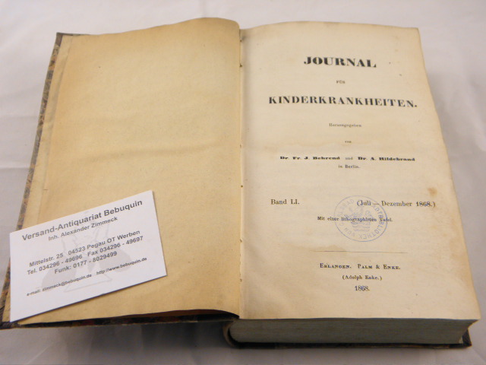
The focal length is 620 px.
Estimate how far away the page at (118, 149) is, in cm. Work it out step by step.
Opposite edges: (131, 31), (131, 314)
Real size ≈ 16.8 cm
Size in pixels = 314 − 31 = 283 px
Distance from the camera = focal length × real size / size in pixels = 620 × 16.8 / 283 = 36.8 cm
